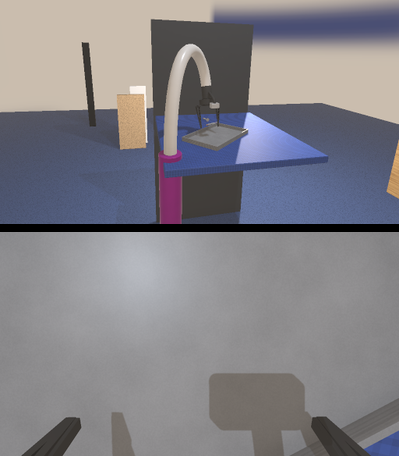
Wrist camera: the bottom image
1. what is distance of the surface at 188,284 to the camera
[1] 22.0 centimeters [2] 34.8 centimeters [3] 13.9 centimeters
[3]
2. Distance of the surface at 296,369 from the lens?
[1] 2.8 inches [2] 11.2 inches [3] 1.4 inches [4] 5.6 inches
[4]
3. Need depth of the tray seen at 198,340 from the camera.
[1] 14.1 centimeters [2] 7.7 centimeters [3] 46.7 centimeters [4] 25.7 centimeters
[1]
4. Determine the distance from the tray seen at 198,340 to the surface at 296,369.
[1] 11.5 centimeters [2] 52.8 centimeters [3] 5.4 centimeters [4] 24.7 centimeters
[3]
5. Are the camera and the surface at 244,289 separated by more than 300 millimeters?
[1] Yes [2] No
[2]
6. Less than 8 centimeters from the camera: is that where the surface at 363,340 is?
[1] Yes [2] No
[2]
